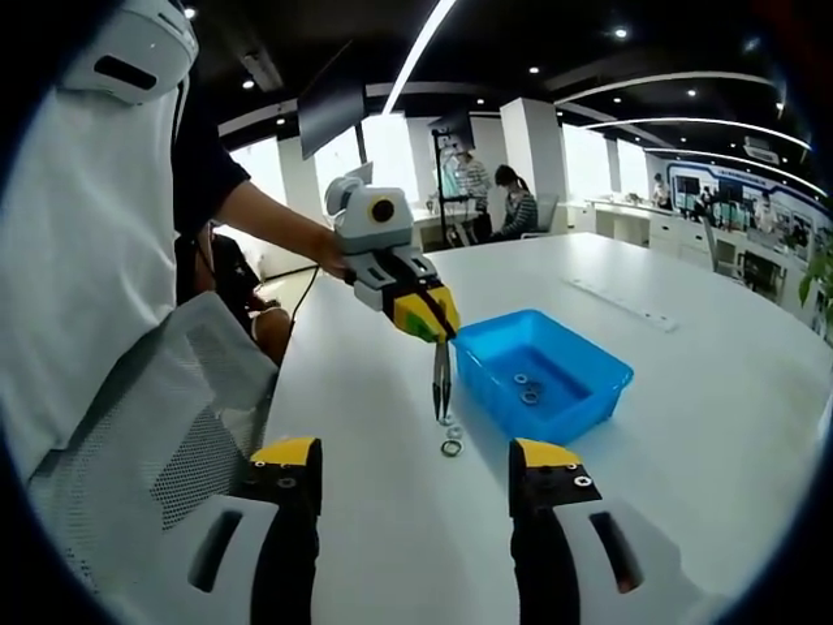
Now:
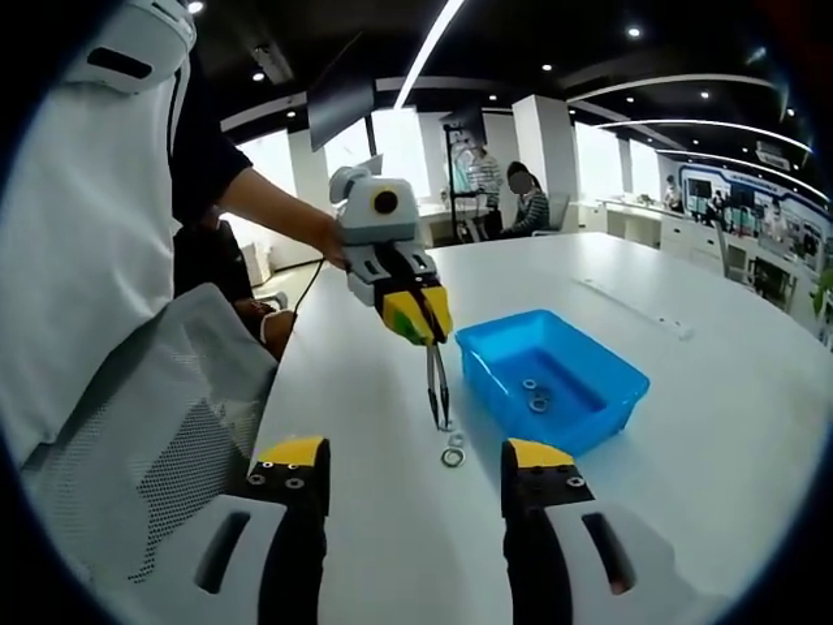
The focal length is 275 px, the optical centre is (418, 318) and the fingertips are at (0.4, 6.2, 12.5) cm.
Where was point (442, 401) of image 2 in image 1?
[443, 395]
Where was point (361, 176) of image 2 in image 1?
[355, 186]
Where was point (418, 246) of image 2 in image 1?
[415, 250]
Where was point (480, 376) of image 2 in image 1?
[474, 373]
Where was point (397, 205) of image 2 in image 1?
[393, 212]
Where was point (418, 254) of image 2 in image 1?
[417, 258]
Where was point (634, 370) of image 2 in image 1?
[618, 361]
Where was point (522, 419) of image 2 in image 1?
[515, 411]
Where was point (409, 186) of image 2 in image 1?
[403, 194]
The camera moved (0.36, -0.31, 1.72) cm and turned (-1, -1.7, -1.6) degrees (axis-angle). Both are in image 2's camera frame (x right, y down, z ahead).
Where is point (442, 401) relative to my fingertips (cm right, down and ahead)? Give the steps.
Match in image 1: (443, 395)
Lens distortion: small
Without the rotation = (443, 395) rotated by (1, 1.7, 1.6) degrees = (449, 391)
Shift in y = 391 − 401 = -10 px
Pixels from centre = 391 − 318 = 73 px
Depth = (focal length × move down − pixels from centre × move ahead) ÷ shift = (275 × (-0.31) − 73 × 1.72) ÷ (-10) = (-85.25 − 125.56) ÷ (-10) = -210.81 ÷ (-10) = 21.1 cm
Right of the camera ≈ 1.9 cm
Down from the camera ≈ 6.6 cm
Offset = (right, down, depth) − fingertips = (1.9, 6.6, 21.1) − (0.4, 6.2, 12.5) = (1.5, 0.4, 8.6) cm
Is that point where the fingertips would close? no
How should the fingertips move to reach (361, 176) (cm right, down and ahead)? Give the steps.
Match in image 1: (355, 186)
Lens distortion: too large to triangulate
Estimated depth ≈ 22.9 cm
Right of the camera ≈ -5.4 cm
Down from the camera ≈ -13.2 cm
Offset = (right, down, depth) − fingertips = (-5.4, -13.2, 22.9) − (0.4, 6.2, 12.5) = (-5.8, -19.4, 10.4) cm
Is that point where the fingertips would close? no
